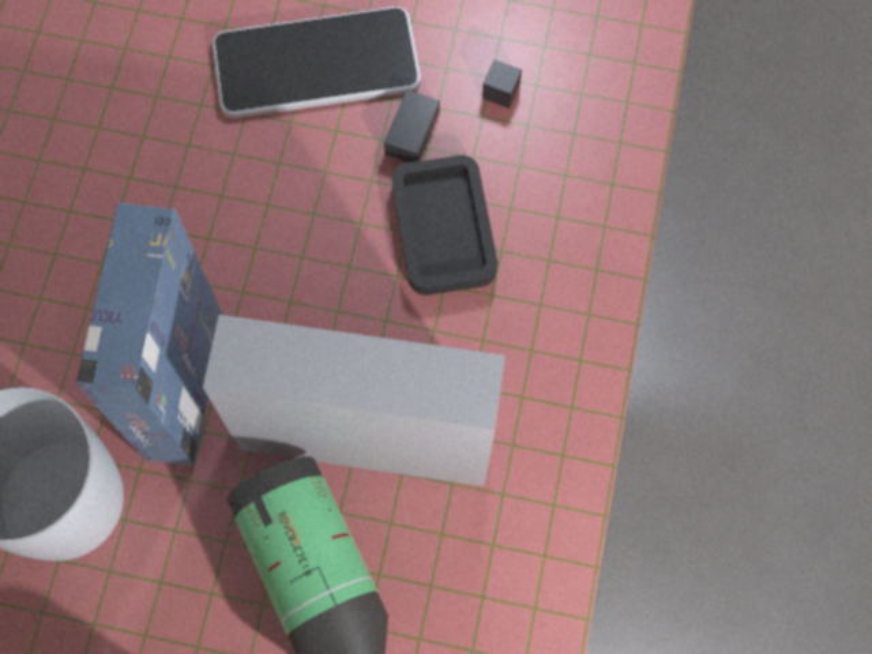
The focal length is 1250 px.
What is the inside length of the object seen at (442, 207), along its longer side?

85 millimeters.

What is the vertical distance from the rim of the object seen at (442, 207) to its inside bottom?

8 millimeters.

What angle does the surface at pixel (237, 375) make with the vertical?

90 deg.

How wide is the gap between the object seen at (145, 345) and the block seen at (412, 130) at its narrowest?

176 millimeters.

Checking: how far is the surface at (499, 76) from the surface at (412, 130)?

80 millimeters.

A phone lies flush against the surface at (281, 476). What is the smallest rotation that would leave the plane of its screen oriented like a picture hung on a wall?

77 deg.

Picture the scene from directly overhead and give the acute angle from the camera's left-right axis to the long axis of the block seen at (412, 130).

69 deg.

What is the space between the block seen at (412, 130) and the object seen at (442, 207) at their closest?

4 millimeters.

